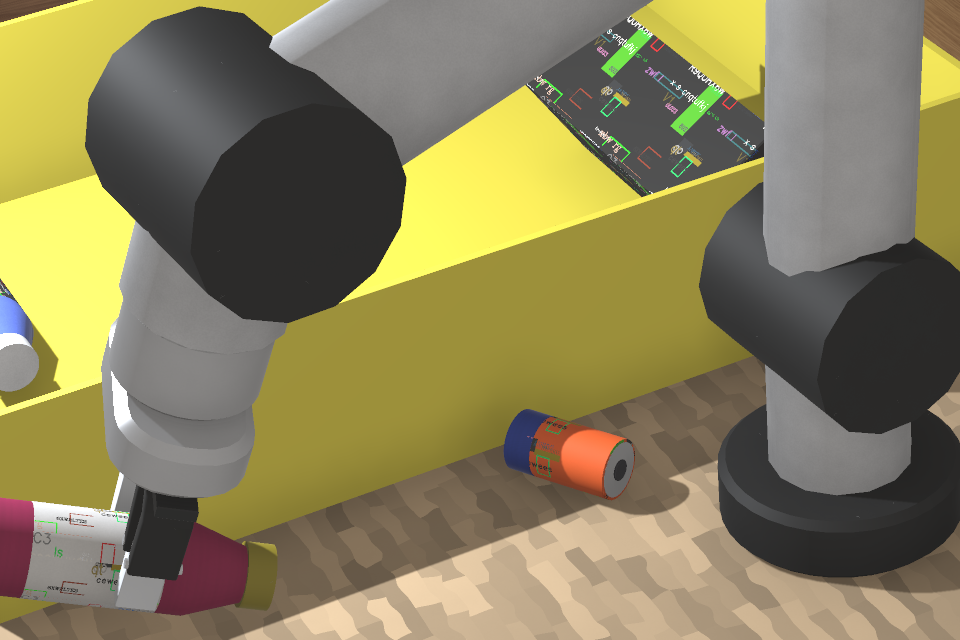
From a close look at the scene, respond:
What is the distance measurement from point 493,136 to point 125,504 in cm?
61.1

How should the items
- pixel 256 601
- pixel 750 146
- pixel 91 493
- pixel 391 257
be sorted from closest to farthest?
1. pixel 256 601
2. pixel 91 493
3. pixel 750 146
4. pixel 391 257

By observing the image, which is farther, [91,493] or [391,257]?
[391,257]

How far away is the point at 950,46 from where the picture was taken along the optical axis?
3.87m

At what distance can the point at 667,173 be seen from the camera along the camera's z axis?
5.689 ft

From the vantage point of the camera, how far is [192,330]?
1.25 m

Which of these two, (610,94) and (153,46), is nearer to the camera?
(153,46)

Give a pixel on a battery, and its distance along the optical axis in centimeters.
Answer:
(569, 454), 159.5 centimeters

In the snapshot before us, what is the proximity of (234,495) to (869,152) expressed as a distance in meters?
0.38

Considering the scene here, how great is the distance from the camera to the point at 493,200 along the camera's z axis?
6.113ft

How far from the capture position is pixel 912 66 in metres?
1.43

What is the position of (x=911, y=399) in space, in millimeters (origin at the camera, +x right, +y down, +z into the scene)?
(209, 39, 1498)

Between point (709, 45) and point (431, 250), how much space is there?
0.923 ft

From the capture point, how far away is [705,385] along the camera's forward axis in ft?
5.53

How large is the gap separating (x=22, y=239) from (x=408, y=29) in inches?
26.75

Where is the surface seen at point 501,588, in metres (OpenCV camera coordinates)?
(0.011, 0.135, 1.550)

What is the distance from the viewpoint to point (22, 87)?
73.86 inches

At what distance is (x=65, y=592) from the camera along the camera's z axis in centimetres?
134.5
